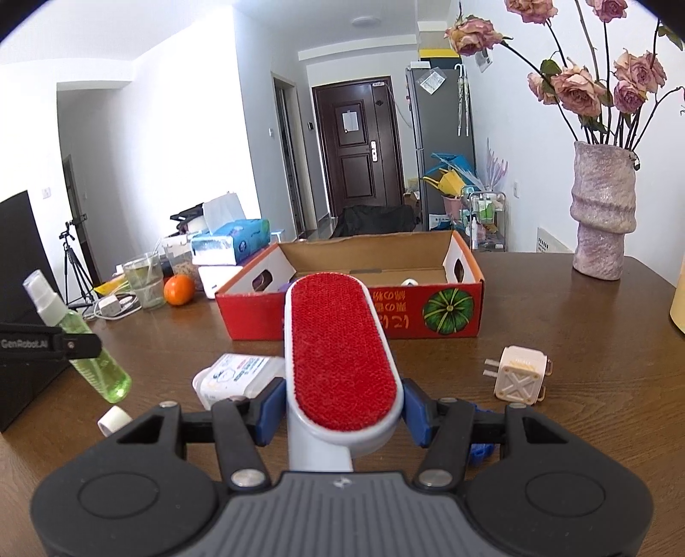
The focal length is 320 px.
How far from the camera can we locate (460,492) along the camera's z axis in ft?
0.174

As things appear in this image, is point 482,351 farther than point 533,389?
Yes

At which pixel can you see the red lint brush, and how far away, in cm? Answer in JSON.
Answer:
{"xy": [341, 351], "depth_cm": 14.1}

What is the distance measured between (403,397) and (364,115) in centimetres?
485.2

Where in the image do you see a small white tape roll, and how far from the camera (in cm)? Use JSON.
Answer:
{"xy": [112, 420], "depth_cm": 24.1}

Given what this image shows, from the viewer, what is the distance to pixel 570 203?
0.961 metres

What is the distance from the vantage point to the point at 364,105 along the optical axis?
3953 mm

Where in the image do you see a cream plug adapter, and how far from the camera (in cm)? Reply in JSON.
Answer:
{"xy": [520, 375], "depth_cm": 23.9}

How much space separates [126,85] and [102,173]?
1125mm

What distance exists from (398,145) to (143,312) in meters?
4.476

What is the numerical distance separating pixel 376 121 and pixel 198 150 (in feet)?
8.809

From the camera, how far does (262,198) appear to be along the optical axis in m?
2.795

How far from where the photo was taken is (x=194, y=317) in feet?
1.670

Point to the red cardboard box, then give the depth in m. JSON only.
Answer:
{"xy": [428, 317], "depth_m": 0.351}

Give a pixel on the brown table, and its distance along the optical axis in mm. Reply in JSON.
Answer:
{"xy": [578, 326], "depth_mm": 334}

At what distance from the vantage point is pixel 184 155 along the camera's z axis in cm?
256.7

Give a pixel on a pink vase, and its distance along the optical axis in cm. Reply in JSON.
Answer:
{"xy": [604, 214], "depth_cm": 37.8}

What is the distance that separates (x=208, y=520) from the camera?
4.2 cm

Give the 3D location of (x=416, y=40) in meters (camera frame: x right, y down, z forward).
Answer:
(0.989, -3.660, 3.098)

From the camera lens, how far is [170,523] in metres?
0.038

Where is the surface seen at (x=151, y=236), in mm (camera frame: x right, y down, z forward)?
(-2182, -824, 3078)

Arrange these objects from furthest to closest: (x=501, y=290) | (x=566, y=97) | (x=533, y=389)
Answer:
(x=501, y=290)
(x=566, y=97)
(x=533, y=389)

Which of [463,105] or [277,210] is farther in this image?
[277,210]
